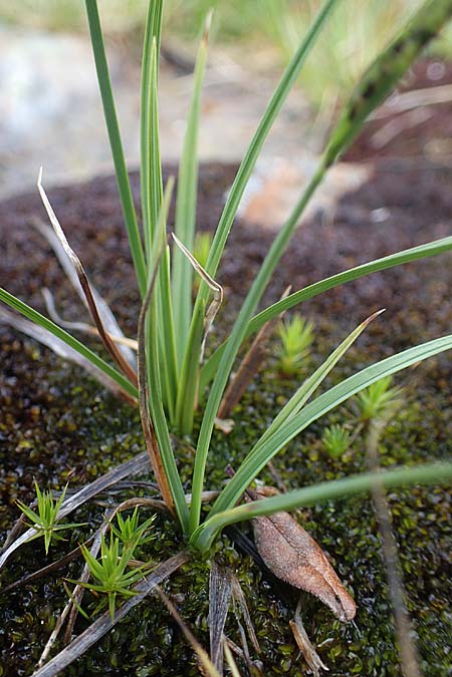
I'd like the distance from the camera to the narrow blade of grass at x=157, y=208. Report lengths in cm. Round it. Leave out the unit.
14
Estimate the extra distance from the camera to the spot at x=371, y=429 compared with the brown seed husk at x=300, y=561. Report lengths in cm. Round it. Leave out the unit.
3
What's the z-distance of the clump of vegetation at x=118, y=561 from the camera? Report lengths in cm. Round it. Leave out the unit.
14
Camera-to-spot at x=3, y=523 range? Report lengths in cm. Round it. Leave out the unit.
15
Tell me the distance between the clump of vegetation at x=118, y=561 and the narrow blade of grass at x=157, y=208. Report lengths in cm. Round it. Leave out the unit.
6
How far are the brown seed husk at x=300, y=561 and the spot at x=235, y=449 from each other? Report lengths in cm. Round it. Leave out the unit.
3
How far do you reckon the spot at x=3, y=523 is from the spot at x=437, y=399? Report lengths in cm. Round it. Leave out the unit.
9
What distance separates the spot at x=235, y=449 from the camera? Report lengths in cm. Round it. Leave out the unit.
16
